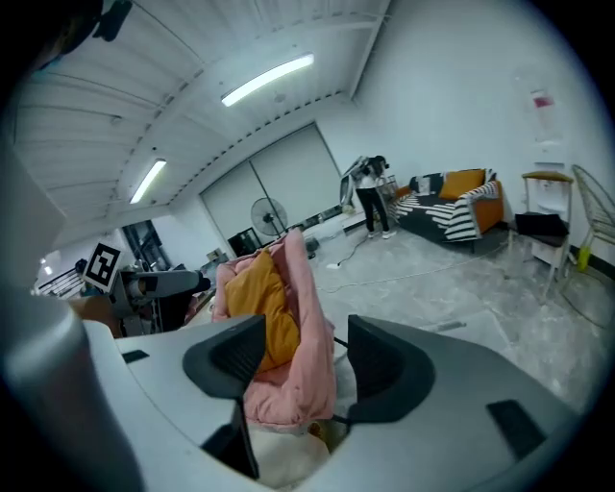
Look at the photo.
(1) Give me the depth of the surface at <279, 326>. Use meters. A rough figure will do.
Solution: About 0.51m from the camera.
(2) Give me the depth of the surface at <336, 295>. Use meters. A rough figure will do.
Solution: About 1.49m from the camera.
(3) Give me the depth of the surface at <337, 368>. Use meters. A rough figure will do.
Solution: About 0.77m from the camera.
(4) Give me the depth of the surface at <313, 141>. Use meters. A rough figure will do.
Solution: About 2.89m from the camera.
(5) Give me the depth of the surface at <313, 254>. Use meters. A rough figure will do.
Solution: About 2.89m from the camera.
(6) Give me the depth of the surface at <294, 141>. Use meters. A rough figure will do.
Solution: About 2.90m from the camera.
